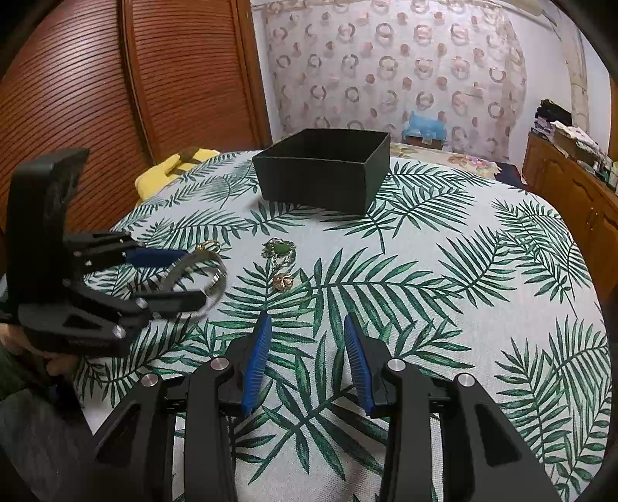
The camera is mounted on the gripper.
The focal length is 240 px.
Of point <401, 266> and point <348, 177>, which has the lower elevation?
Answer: Of point <401, 266> and point <348, 177>, point <401, 266> is lower.
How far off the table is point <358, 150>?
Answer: Point <358, 150> is 0.03 m above the table.
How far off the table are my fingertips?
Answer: To bring its tips level with the table, the hand must descend 0.02 m.
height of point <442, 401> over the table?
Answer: Point <442, 401> is 0.05 m above the table.
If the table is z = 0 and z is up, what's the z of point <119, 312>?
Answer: Relative to the table, the height of point <119, 312> is 0.05 m.
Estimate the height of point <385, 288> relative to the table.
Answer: Relative to the table, the height of point <385, 288> is 0.00 m.
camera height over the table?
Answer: The lens's height over the table is 0.13 m.
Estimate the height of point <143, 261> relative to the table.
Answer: Point <143, 261> is 0.03 m above the table.
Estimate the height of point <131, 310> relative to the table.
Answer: Measured up from the table, point <131, 310> is at 0.05 m.
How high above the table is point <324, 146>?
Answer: Measured up from the table, point <324, 146> is at 0.03 m.
